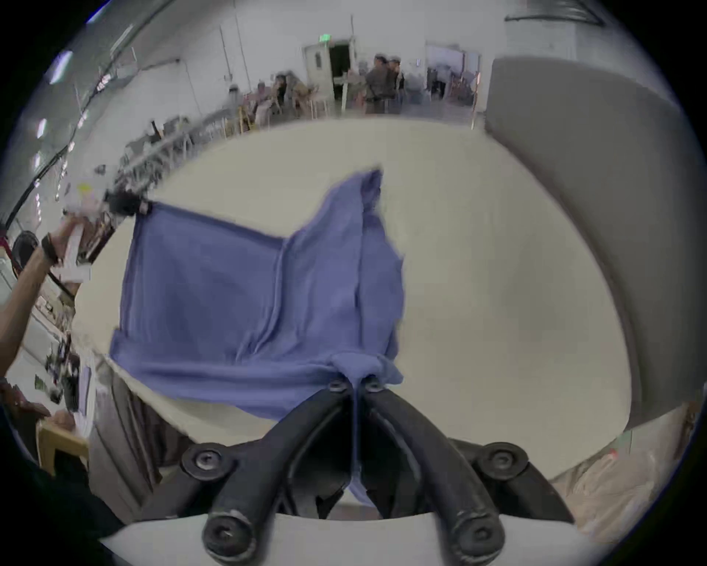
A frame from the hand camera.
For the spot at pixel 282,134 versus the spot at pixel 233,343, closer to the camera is the spot at pixel 233,343.
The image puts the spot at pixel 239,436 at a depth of 18.9cm.
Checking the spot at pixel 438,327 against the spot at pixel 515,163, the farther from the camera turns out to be the spot at pixel 515,163.
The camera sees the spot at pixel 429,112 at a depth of 355.3cm.
